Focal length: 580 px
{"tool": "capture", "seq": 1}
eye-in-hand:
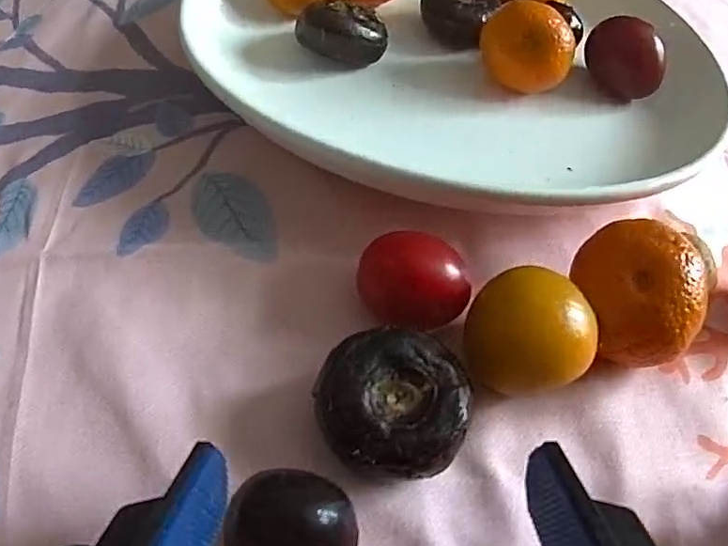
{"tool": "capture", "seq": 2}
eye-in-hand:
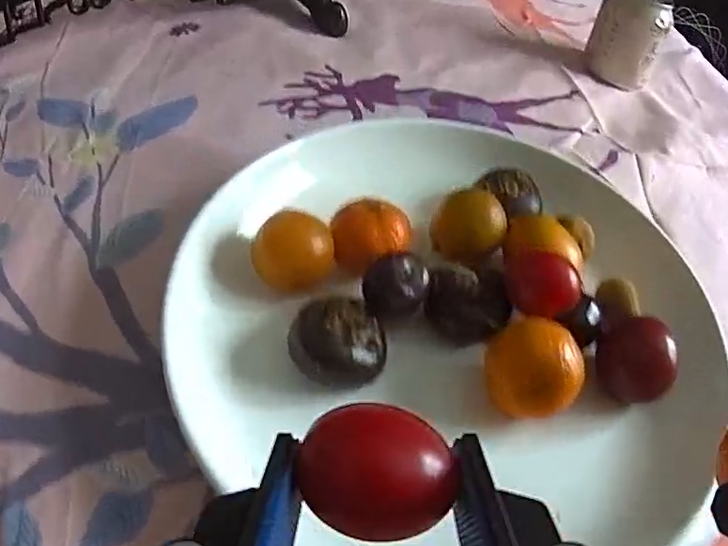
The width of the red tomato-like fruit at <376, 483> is 3.2 cm.
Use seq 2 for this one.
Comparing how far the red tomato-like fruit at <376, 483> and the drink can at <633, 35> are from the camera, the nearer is the red tomato-like fruit.
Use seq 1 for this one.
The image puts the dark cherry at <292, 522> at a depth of 11.9 cm.
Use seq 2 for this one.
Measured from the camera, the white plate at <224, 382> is 22.0 cm away.
